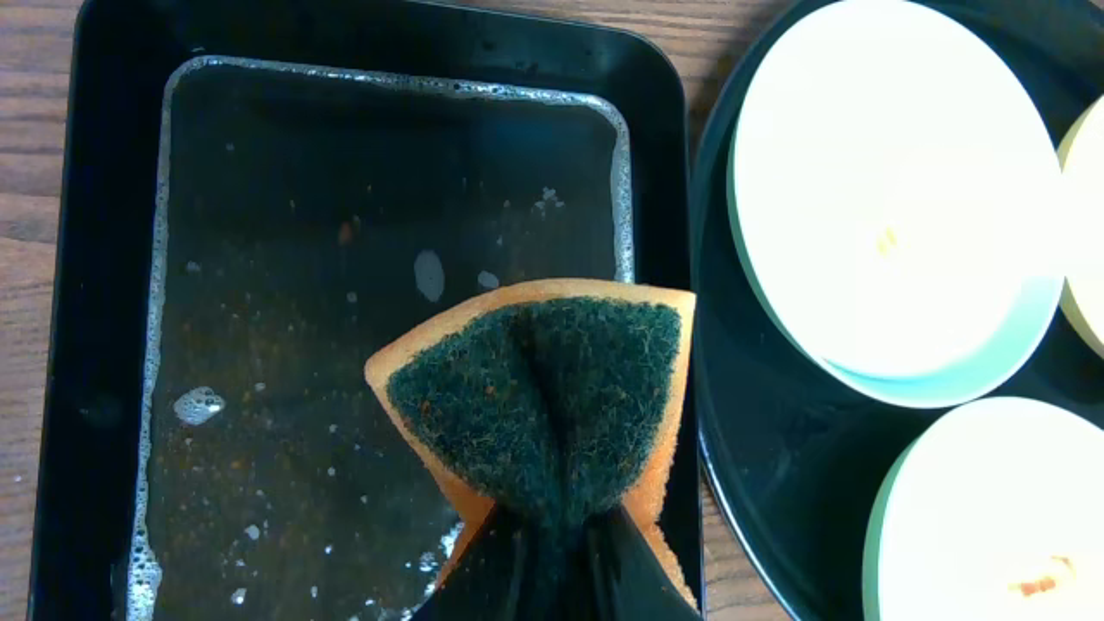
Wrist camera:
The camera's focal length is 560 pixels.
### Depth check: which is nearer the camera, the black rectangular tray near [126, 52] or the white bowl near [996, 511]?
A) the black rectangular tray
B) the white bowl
A

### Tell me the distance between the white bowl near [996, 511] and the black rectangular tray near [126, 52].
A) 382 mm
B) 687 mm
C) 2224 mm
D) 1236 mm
A

